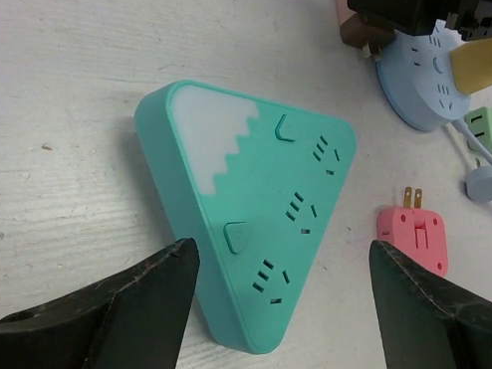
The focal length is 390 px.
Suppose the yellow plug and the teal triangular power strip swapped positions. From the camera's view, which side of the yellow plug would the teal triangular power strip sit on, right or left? Right.
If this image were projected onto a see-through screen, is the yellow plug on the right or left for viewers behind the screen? Left.
